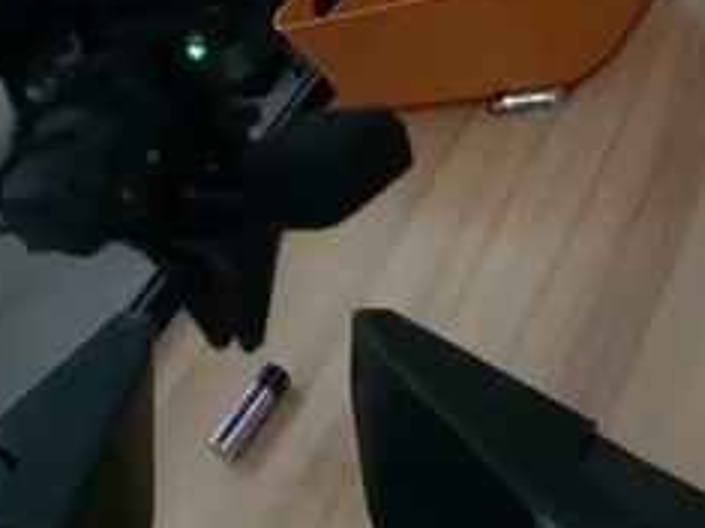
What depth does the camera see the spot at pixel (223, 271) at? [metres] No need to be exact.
0.40 metres

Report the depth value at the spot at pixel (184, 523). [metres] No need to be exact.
0.43 metres

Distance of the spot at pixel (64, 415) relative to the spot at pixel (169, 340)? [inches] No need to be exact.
19 inches

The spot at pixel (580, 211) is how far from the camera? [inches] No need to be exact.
18 inches

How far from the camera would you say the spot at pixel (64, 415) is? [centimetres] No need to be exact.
8 centimetres

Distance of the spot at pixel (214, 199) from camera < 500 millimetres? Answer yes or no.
yes

